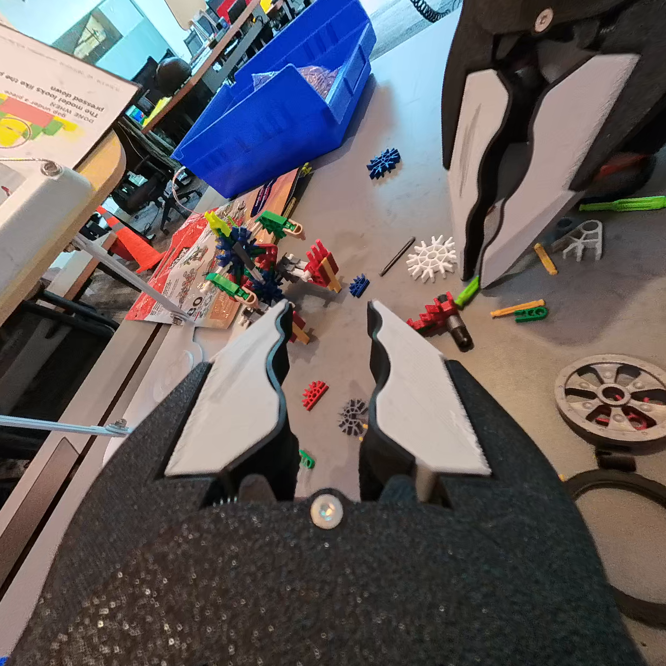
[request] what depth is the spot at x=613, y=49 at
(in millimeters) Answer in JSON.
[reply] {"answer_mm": 95}
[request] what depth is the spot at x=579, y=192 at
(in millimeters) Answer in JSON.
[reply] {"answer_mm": 117}
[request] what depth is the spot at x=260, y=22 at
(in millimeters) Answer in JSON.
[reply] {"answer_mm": 2026}
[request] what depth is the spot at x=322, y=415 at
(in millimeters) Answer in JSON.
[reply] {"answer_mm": 196}
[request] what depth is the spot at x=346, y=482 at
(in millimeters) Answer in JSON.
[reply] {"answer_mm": 166}
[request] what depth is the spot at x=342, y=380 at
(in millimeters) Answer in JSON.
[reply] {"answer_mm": 201}
